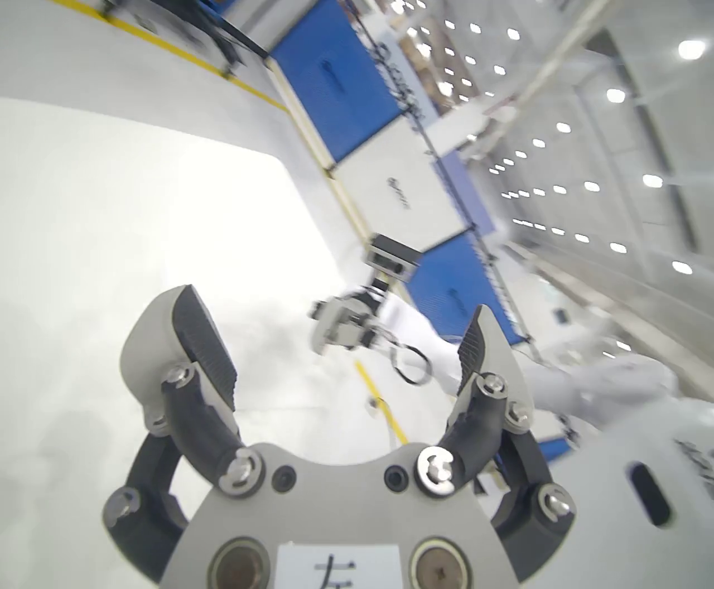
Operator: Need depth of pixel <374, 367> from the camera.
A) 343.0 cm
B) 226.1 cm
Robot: B
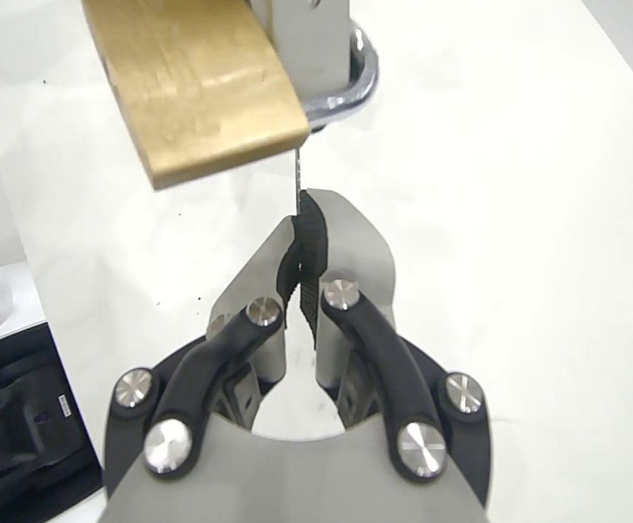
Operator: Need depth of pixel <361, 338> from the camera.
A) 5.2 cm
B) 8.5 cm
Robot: B
